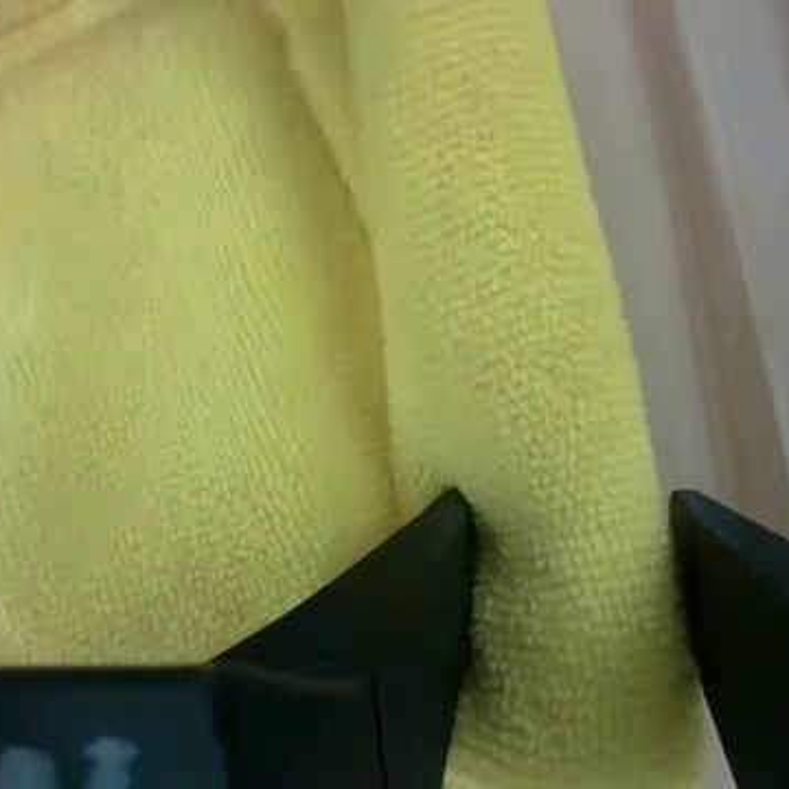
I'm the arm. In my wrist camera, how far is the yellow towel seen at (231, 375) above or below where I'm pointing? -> up: 0.7 inches
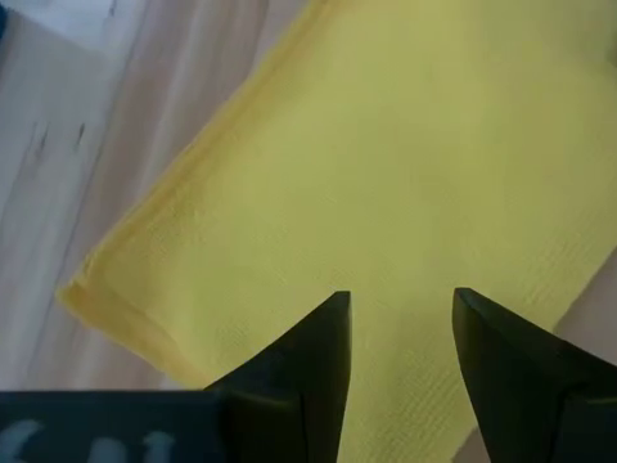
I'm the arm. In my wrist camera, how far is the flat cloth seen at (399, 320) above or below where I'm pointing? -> down: 0.9 inches
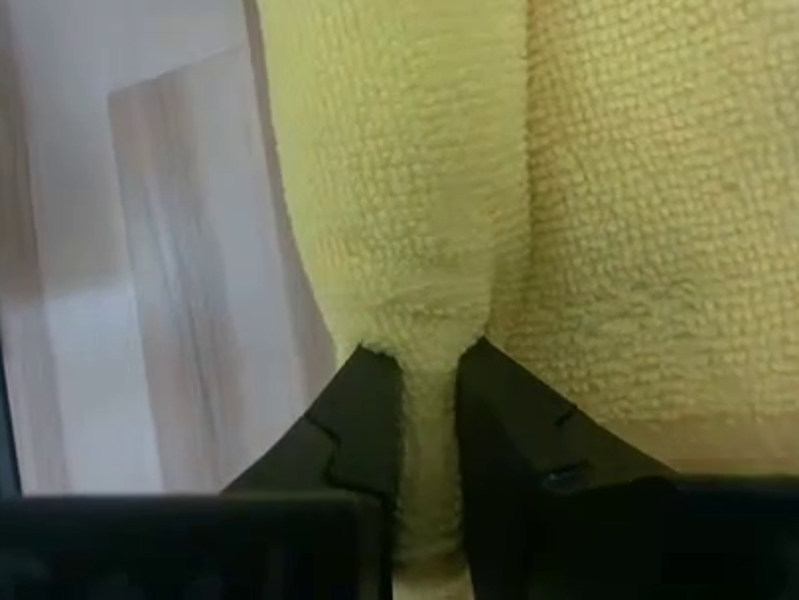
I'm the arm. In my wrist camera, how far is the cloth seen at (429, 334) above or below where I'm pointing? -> up: 0.4 inches
